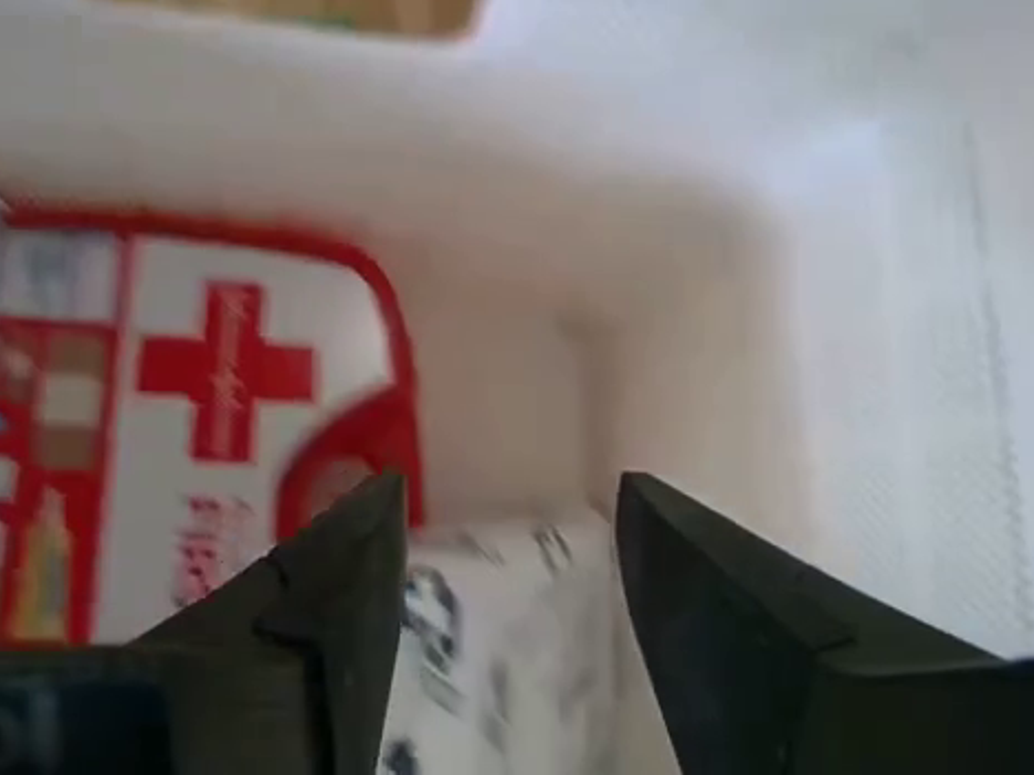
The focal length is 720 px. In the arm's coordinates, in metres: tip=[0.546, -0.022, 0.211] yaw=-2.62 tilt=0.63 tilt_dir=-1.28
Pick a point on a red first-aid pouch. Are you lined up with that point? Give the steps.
Red first-aid pouch: pixel (224, 431)
Where the gripper would land if lowered straight down: (442, 537)
Error right in the picture ~ -0.063 m
Error up in the picture ~ 0.031 m
Picture right, in the arm's axes = (cos(yaw), sin(yaw)) = (cos(-2.62), sin(-2.62)) = (-0.867, -0.498)
Picture up, in the arm's axes = (-sin(yaw), cos(yaw)) = (0.498, -0.867)
Move = error right * picture right + error up * picture up = -0.063 * (-0.867, -0.498) + 0.031 * (0.498, -0.867) = (0.070, 0.004) m
New position = tip + move = (0.546, -0.022) + (0.070, 0.004) = (0.616, -0.018) m
Length of the move = sqrt(0.070**2 + 0.004**2) = 0.070 m
Lined up (within 0.02 m)? 0.070 >= 0.02, so no
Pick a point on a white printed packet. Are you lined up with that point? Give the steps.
White printed packet: pixel (487, 621)
Where the gripper would land if lowered straight down: (442, 537)
Error right in the picture ~ 0.013 m
Error up in the picture ~ -0.022 m
Picture right, in the arm's axes = (cos(yaw), sin(yaw)) = (cos(-2.62), sin(-2.62)) = (-0.867, -0.498)
Picture up, in the arm's axes = (-sin(yaw), cos(yaw)) = (0.498, -0.867)
Move = error right * picture right + error up * picture up = 0.013 * (-0.867, -0.498) + (-0.022) * (0.498, -0.867) = (-0.022, 0.013) m
New position = tip + move = (0.546, -0.022) + (-0.022, 0.013) = (0.524, -0.009) m
Length of the move = sqrt((-0.022)**2 + 0.013**2) = 0.026 m
Lined up (within 0.02 m)? 0.026 >= 0.02, so no
